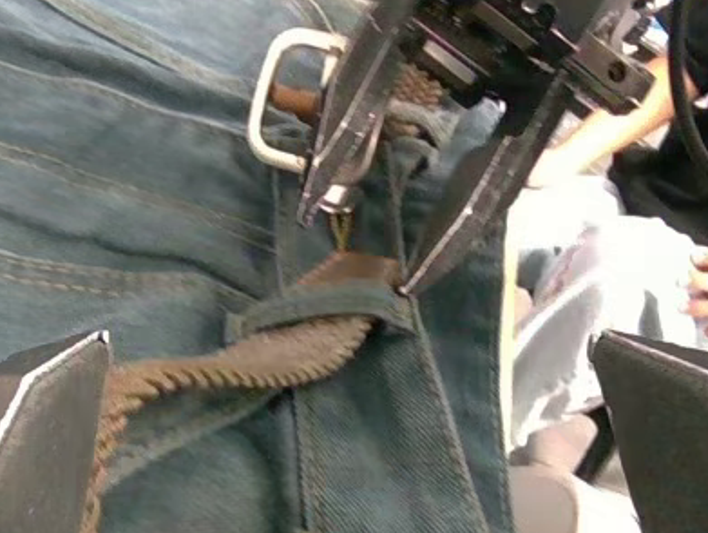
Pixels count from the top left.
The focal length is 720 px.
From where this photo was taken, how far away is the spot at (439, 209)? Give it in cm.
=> 21.1
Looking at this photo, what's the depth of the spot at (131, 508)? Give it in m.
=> 0.146
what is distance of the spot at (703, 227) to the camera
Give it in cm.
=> 101.3
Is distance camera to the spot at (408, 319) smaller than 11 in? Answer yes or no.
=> Yes
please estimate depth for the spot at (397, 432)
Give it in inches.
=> 7.3
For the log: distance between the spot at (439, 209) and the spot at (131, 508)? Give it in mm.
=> 118
